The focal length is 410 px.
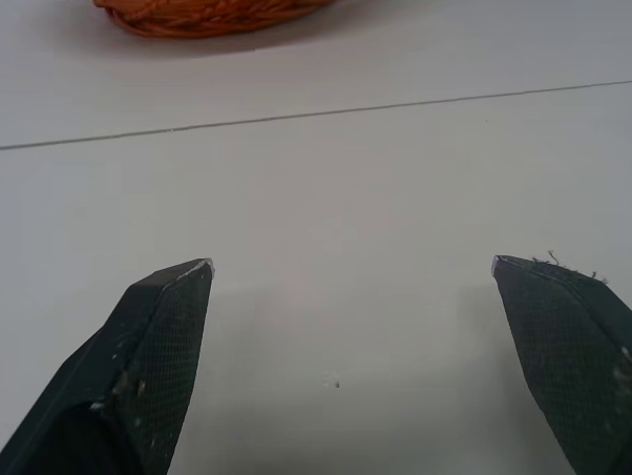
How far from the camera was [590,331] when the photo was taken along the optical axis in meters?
0.065

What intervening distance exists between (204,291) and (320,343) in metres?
0.034

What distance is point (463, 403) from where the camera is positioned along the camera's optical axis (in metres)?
0.090

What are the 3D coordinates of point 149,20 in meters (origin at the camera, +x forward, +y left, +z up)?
(0.270, 0.110, 0.144)

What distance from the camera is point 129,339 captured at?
0.210ft

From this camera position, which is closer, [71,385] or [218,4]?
[71,385]

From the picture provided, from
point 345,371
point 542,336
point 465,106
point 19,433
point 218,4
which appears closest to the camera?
point 19,433

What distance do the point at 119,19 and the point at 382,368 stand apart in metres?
0.291

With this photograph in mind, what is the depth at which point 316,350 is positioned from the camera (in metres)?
0.106

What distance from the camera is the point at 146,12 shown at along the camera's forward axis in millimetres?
257

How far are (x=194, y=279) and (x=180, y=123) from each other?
0.423ft

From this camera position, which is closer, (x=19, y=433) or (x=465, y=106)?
(x=19, y=433)

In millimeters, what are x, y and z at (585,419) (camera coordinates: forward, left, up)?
(66, -45, -30)

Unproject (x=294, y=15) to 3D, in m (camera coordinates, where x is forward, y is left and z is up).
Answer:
(0.283, 0.015, 0.155)

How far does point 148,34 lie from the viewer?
27.9 centimetres

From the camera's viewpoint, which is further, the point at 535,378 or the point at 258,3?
the point at 258,3

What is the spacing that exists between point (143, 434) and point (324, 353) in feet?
0.168

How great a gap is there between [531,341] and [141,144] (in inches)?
6.80

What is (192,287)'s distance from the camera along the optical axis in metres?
0.088

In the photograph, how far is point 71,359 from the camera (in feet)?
0.207

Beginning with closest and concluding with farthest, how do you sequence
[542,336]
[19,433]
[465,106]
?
[19,433]
[542,336]
[465,106]

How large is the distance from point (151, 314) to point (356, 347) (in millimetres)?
56

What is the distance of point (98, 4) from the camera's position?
253 mm
